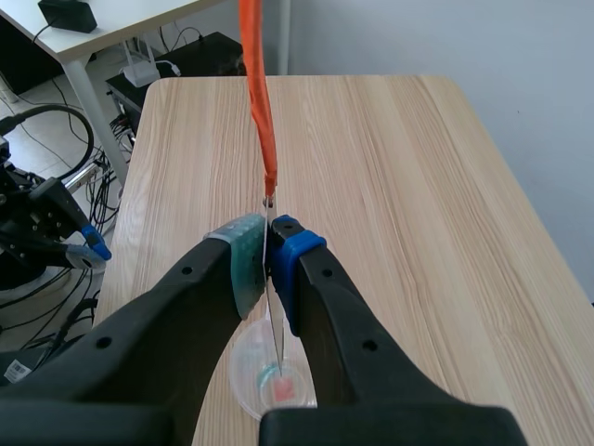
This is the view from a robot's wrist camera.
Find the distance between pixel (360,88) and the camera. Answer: That's 69.9 cm.
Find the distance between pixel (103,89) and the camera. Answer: That's 179.0 cm.
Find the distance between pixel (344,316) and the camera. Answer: That's 7.4 cm.
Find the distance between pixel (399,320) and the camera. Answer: That's 43.0 cm.
